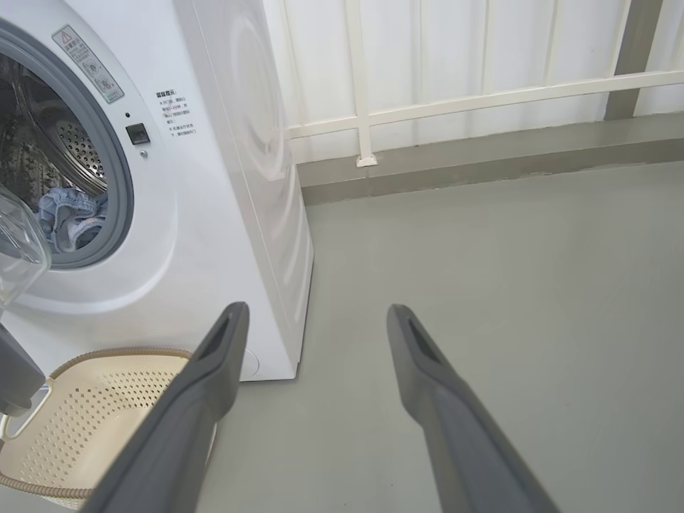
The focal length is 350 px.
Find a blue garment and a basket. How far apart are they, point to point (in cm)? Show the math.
Blue garment: pixel (70, 214), depth ≈ 50.3 cm
Basket: pixel (52, 460), depth ≈ 53.0 cm
Offset in the image plane ≈ 38.9 cm
Depth offset = 53.0 - 50.3 = 2.7 cm
Distance = √(offset in the image plane² + depth offset²) = √(38.9² + 2.7²) = 39.0 cm
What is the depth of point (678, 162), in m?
0.978
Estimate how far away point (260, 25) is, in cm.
57.9
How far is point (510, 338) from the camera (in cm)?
58.6
